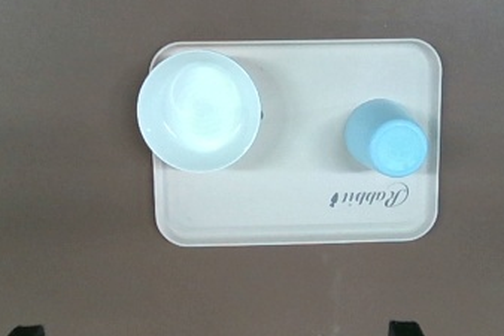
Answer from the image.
Suppose the light blue cup gets bumped rightward in the photo. Does that move it toward the centre?
no
Which way, right or left, would I slide the gripper in a photo edit to move it toward the light blue cup?
right
